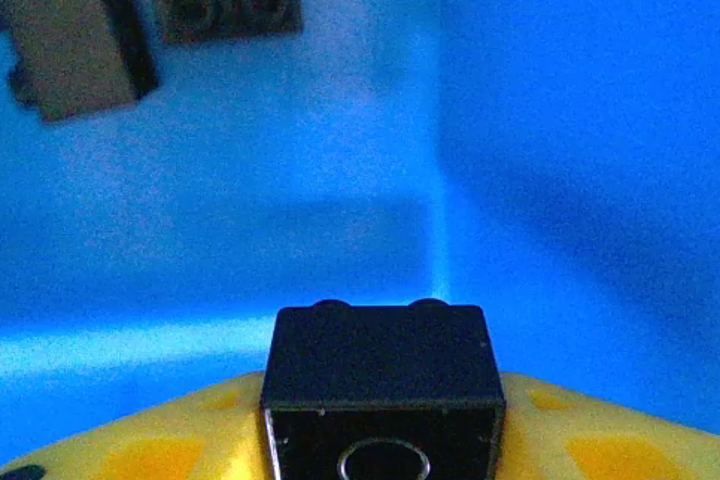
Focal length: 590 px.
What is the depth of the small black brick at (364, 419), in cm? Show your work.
Actual size ≈ 3.1 cm
Endpoints: (264, 419), (503, 419)
Apparent size = 503 - 264 = 239 px
Distance = focal length × actual size / apparent size = 590 × 3.1 / 239 = 7.7 cm
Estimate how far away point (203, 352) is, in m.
0.17
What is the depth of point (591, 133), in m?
0.11
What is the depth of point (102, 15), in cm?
11.4
